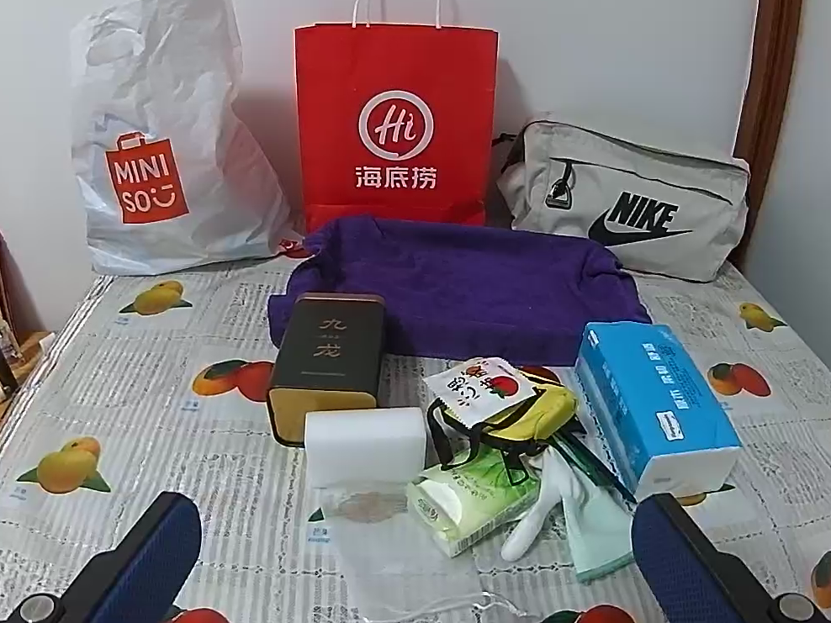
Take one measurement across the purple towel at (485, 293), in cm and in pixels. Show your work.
True span ~ 36.4 cm
Opposite edges: (289, 278), (646, 307)
Span in pixels = sqrt((646 - 289)**2 + (307 - 278)**2) = 358 px
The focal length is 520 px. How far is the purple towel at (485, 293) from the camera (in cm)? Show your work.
Depth = focal length * true span / span in pixels = 520 * 36.4 / 358 = 52.9 cm
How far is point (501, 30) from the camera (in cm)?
60.4
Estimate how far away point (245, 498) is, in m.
0.341
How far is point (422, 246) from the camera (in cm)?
62.2
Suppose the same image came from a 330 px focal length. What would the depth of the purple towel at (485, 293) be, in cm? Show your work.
Depth = focal length * true span / span in pixels = 330 * 36.4 / 358 = 33.6 cm
